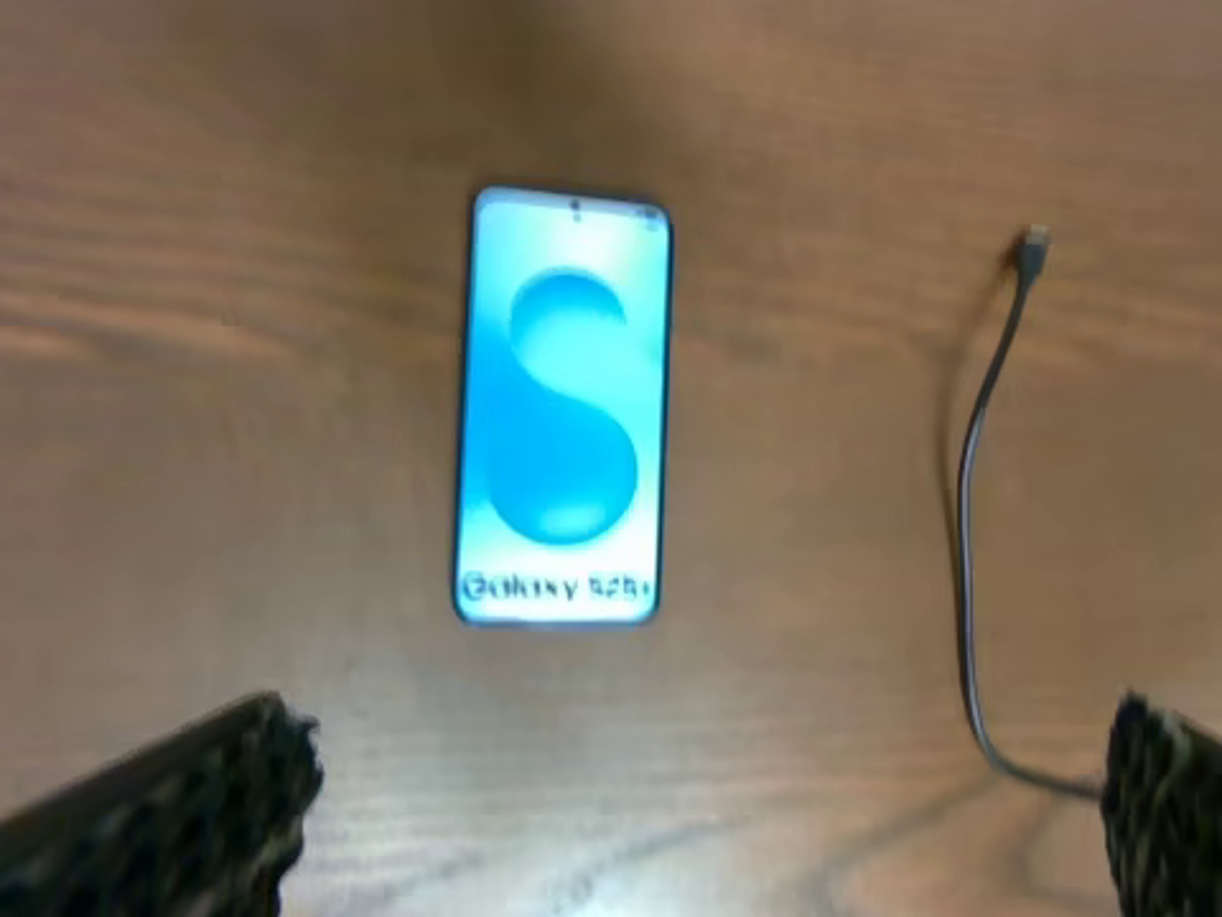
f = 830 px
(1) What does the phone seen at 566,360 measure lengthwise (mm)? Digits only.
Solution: 159
